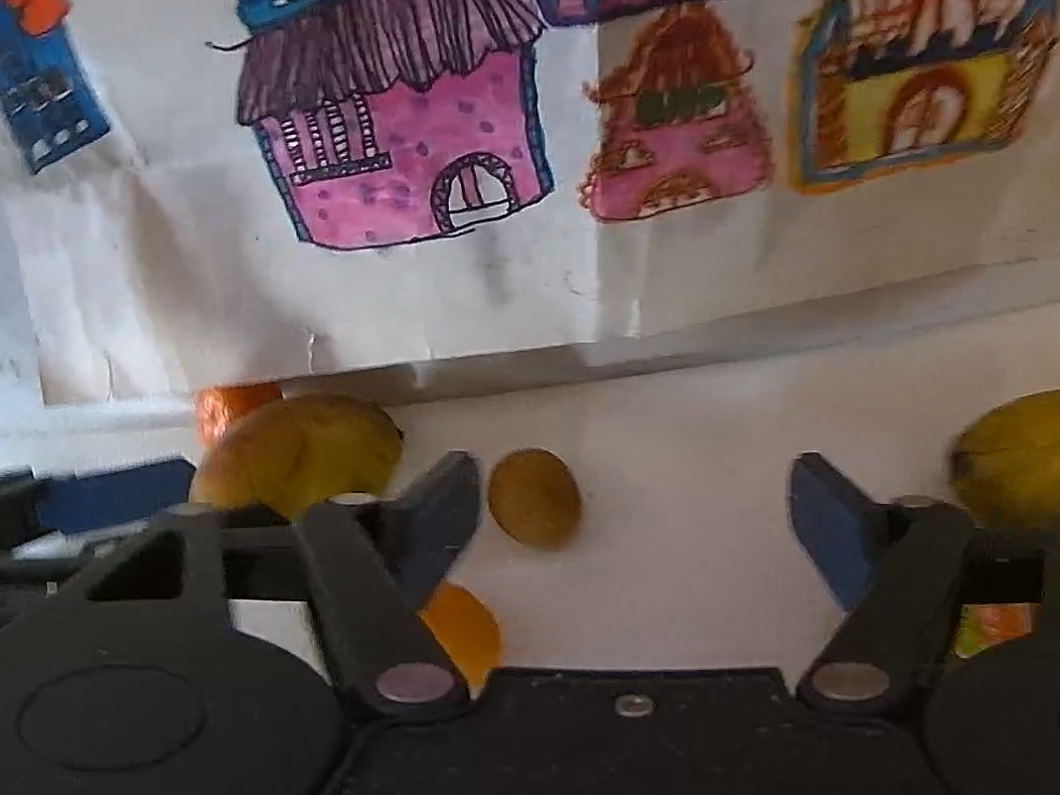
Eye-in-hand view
Q: Give me the depth of the green-yellow pear.
A: About 17.3 cm.
Q: will need to grip the small kiwi, how wide is it
A: About 3.2 cm.
Q: Give the depth of the small kiwi relative to the camera.
A: About 20.3 cm.
